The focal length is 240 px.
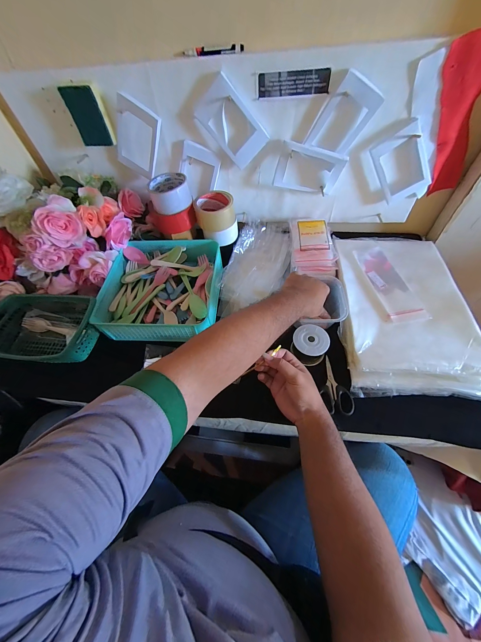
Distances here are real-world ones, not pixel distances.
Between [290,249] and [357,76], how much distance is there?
0.316m

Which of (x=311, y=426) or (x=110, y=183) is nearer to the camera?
(x=311, y=426)

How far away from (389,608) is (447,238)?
0.740 m

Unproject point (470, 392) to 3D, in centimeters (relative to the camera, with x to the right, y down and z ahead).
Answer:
(39.6, 12.2, 41.7)

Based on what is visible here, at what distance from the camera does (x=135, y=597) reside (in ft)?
0.645

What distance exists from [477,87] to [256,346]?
0.603 meters

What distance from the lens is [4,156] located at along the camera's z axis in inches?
23.06

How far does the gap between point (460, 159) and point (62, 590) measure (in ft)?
2.828

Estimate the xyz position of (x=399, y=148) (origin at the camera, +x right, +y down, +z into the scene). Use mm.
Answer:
(331, -360, 505)

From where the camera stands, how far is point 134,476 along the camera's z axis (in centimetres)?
21.5

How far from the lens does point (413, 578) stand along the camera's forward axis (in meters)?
0.678

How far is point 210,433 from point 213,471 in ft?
0.410

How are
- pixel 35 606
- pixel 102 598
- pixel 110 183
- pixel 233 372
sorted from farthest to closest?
1. pixel 110 183
2. pixel 233 372
3. pixel 102 598
4. pixel 35 606

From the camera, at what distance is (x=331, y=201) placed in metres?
0.611

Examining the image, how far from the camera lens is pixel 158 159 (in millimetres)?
575

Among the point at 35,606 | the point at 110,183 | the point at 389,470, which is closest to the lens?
the point at 35,606

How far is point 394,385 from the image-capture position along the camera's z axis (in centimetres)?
43.3

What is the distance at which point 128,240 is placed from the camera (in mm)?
606

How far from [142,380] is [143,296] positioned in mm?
352

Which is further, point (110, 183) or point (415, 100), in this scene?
point (110, 183)

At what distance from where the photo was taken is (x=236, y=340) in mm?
309

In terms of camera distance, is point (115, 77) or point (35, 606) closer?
point (35, 606)

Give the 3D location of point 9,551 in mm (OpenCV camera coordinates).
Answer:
(-135, 135, 142)
